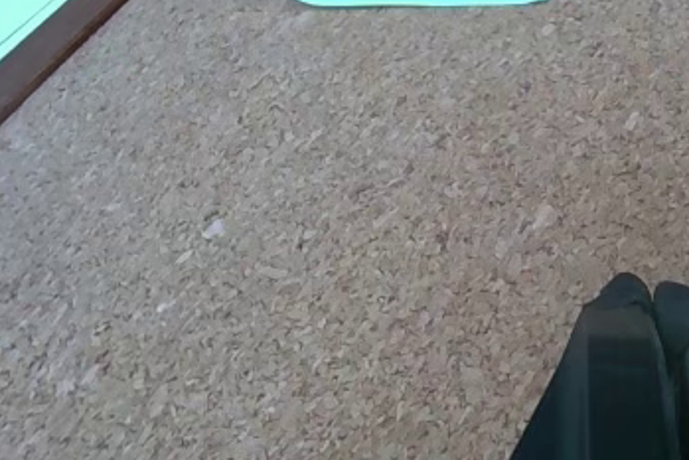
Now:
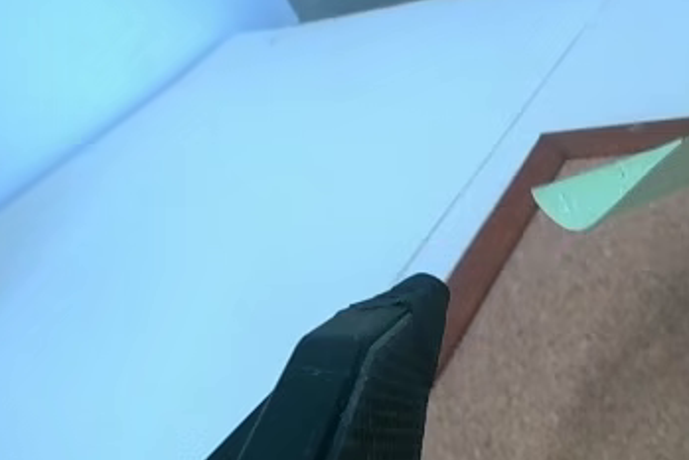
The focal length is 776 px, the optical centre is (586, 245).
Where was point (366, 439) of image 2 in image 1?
on the gripper
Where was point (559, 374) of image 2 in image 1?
[201, 43]
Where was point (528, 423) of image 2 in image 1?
[153, 87]
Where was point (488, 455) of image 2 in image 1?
[103, 117]
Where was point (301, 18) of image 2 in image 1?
out of view
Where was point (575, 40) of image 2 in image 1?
out of view
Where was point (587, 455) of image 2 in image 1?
[203, 110]
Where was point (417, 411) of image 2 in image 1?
on the gripper
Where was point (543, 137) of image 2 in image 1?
out of view
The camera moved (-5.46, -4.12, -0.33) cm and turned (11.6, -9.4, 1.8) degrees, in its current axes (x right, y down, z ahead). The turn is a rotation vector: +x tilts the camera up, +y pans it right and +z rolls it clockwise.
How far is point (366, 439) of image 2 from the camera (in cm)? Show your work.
In image 1: it moves with the camera, so can't triangulate
Estimated depth ≈ 7.1 cm
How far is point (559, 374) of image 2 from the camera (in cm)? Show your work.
In image 1: (201, 43)
Lens distortion: small
With the camera's turn undone = (201, 43) rotated by (-11.6, 9.4, -1.8) degrees = (354, 221)
Shift in x = 354 - 559 = -205 px
Pixels from centre = 354 - 586 = -232 px
Depth = (focal length · move right - pixels from centre · move ahead) / shift = (776 · (-5.46) - (-232) · (-0.33)) / (-205) = (-4236.96 - 76.56) / (-205) = -4313.52 / (-205) = 21.0 cm
